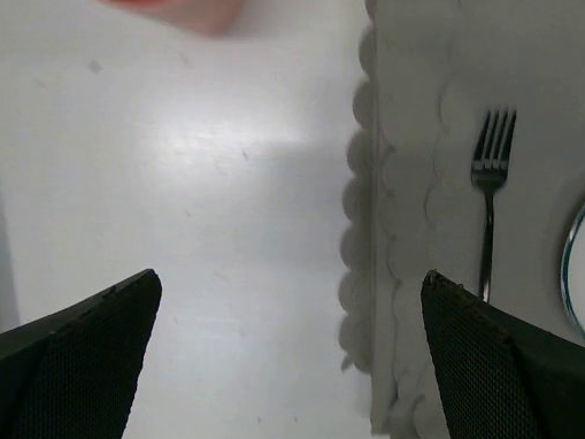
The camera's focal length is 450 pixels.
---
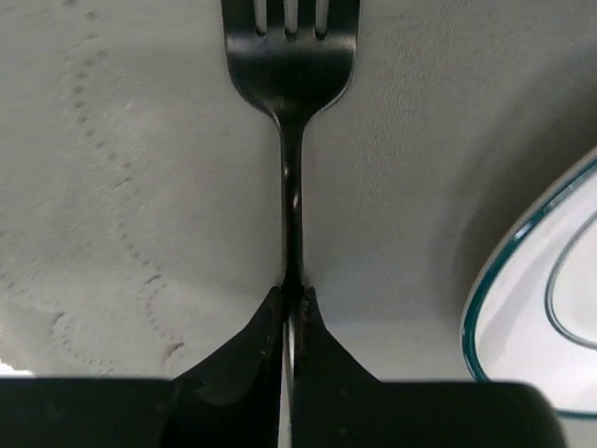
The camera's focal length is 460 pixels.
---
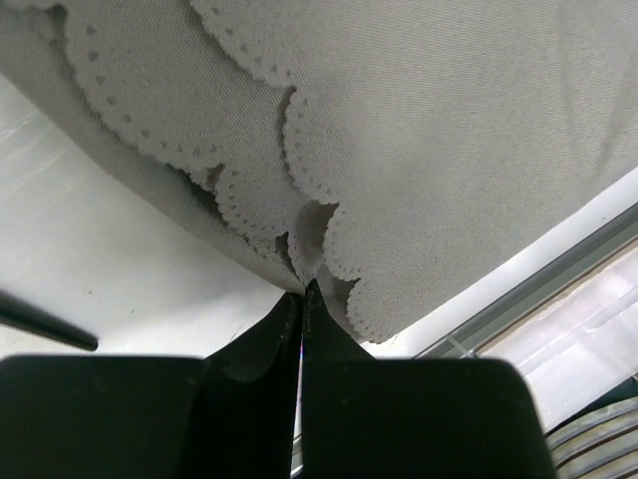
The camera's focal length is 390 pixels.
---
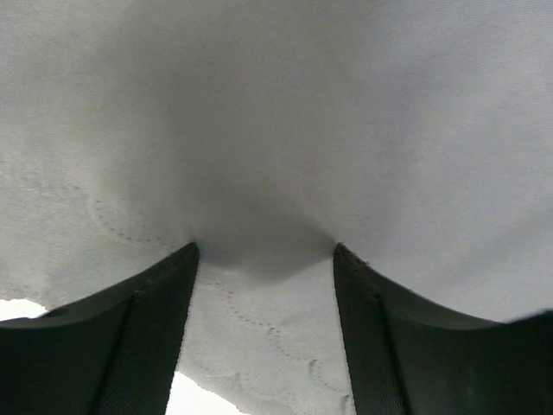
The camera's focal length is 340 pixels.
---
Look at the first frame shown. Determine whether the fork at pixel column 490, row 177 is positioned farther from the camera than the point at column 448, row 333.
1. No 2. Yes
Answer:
2
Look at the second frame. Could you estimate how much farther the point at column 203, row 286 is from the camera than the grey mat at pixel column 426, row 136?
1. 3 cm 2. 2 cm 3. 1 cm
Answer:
1
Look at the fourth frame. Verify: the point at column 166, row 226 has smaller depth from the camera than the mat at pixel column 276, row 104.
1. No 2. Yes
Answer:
1
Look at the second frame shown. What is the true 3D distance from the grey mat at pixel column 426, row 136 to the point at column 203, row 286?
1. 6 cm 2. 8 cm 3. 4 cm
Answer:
2
